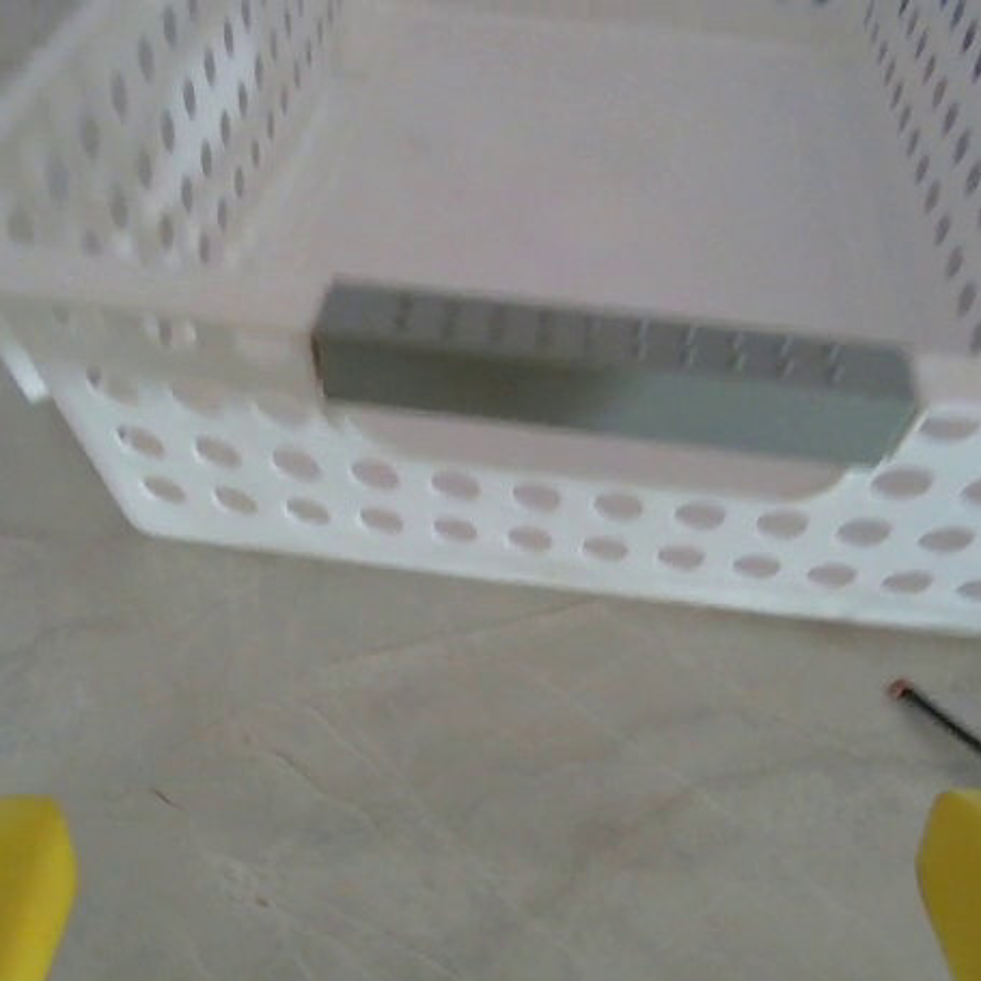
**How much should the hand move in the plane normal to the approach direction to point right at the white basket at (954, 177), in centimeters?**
12.8 centimeters right and 5.6 centimeters up

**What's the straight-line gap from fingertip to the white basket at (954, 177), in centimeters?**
22.7 centimeters

